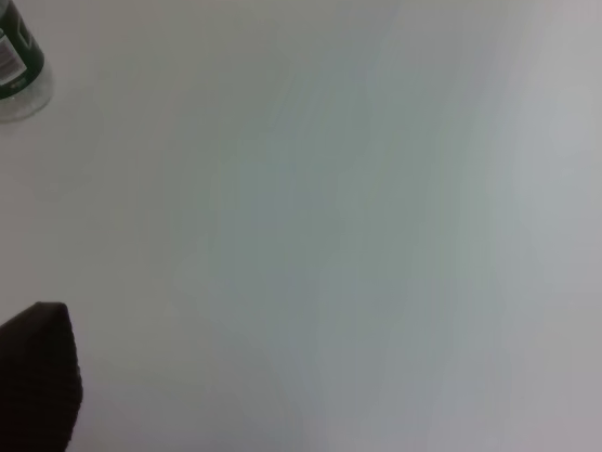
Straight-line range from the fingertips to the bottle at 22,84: 425 millimetres.
